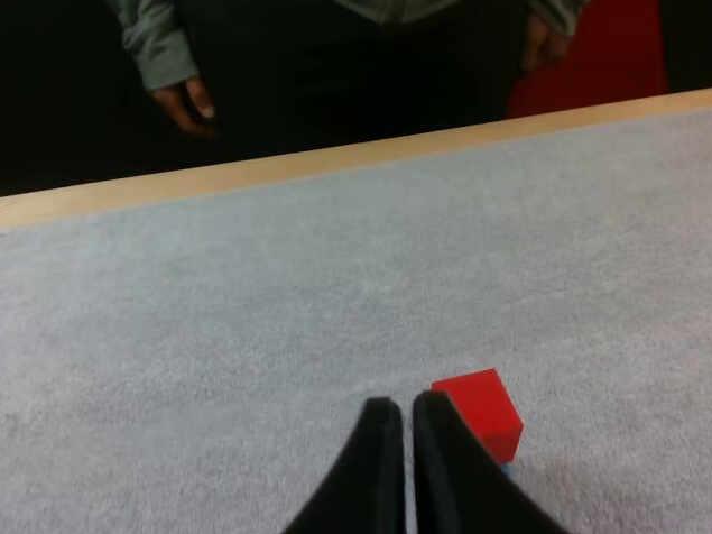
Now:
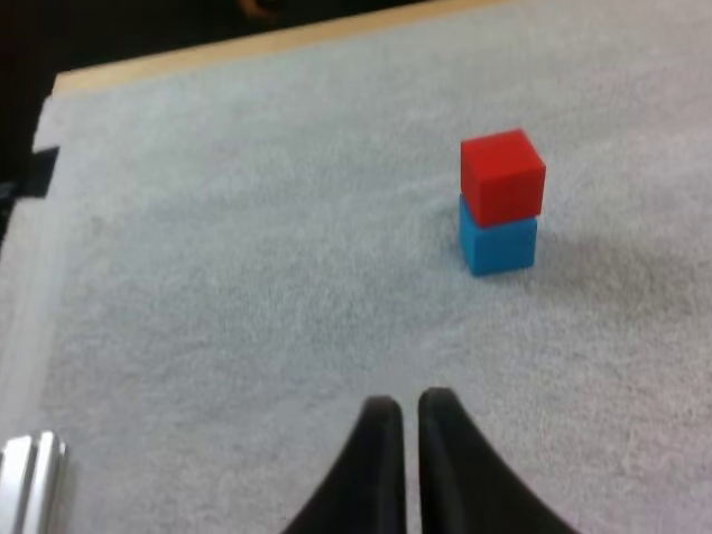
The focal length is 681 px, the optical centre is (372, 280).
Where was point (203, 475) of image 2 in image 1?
out of view
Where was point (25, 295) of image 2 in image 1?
out of view
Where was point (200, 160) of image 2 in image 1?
[133, 335]
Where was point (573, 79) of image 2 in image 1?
[528, 253]
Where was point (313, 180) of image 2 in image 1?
[260, 370]
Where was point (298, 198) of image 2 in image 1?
[244, 394]
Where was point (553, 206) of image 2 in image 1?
hidden
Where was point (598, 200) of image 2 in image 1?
[562, 414]
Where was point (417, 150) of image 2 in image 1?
[372, 336]
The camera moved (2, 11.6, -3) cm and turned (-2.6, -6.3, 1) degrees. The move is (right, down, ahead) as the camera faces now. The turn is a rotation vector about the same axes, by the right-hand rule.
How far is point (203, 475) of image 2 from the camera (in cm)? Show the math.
Match in image 1: out of view, so can't triangulate
Estimated depth ≈ 34.0 cm
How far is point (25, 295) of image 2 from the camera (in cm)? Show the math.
Match in image 1: out of view, so can't triangulate
Estimated depth ≈ 46.6 cm
